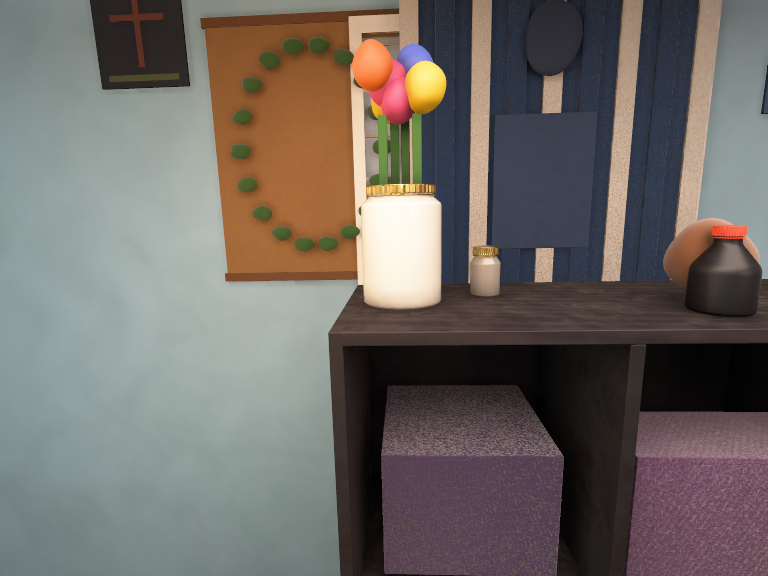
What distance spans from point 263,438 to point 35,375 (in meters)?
0.919

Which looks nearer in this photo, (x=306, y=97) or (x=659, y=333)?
(x=659, y=333)

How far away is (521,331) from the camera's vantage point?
1.937 ft

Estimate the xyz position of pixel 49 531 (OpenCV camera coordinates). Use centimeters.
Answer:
(-140.8, 102.5, 171.5)

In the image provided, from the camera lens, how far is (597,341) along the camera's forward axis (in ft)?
1.928

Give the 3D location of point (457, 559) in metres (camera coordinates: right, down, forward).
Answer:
(0.133, 0.490, 0.735)

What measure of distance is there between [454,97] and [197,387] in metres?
1.370

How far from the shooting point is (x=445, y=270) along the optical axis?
4.296 ft

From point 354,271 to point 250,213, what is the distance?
414mm

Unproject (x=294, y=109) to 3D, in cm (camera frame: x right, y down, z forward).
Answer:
(-29.6, -59.1, 134.9)

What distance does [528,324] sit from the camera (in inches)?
24.46

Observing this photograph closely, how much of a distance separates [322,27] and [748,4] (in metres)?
1.305

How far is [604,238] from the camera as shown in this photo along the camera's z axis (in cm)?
127.3

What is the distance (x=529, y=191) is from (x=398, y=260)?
0.732 metres

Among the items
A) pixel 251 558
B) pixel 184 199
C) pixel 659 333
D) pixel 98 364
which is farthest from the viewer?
pixel 251 558

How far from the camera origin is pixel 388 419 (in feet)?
2.710

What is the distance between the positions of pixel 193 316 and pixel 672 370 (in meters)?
1.500

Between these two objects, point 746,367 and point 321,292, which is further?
point 321,292

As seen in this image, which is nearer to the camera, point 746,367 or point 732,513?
point 732,513

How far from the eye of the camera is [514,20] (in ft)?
3.829

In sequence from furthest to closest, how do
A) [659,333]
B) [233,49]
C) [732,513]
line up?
[233,49] > [732,513] > [659,333]

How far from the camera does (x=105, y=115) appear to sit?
138.9 centimetres

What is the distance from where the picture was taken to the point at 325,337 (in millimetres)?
1499
